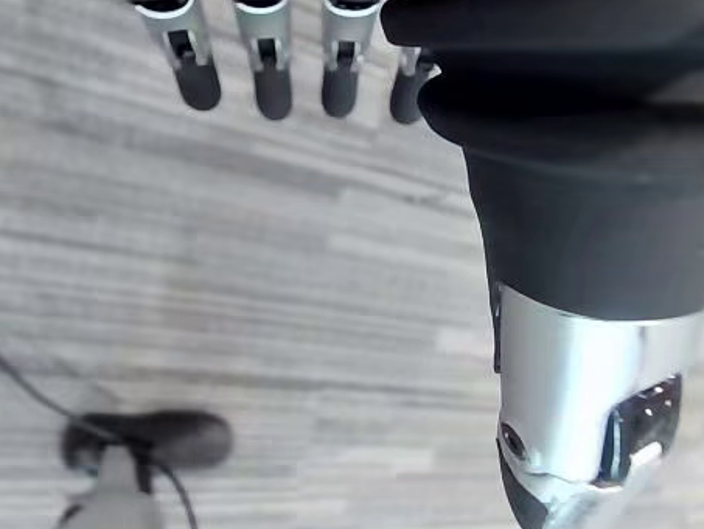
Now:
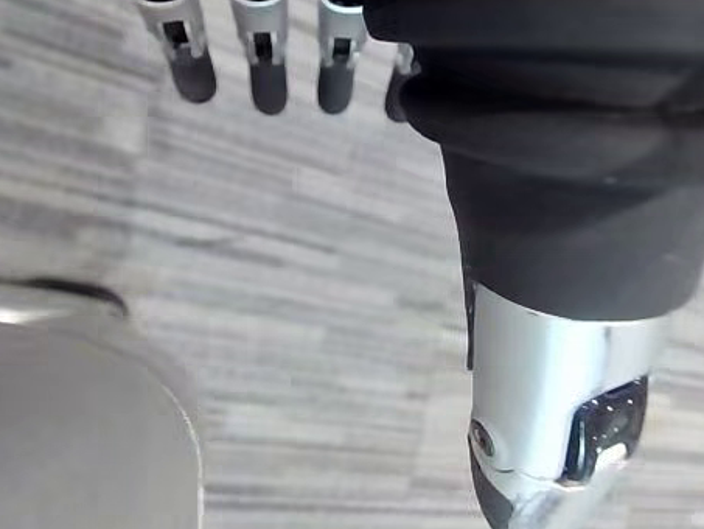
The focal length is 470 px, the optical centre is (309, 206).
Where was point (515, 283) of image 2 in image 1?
on the gripper
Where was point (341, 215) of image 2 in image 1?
hidden
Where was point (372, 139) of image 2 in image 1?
hidden
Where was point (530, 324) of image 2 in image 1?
on the gripper
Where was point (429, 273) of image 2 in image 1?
hidden
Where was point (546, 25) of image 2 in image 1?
on the gripper
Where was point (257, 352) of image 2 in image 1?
[401, 277]
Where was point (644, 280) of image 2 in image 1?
on the gripper
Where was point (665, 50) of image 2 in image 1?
on the gripper
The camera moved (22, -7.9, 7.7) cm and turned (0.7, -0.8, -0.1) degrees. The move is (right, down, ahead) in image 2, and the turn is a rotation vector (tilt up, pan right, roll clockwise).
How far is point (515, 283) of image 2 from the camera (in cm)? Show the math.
Match in image 1: it moves with the camera, so can't triangulate
Depth by eye ≈ 9.6 cm
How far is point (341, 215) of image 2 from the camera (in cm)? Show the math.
Match in image 1: hidden, so can't triangulate
Depth by eye ≈ 66.1 cm
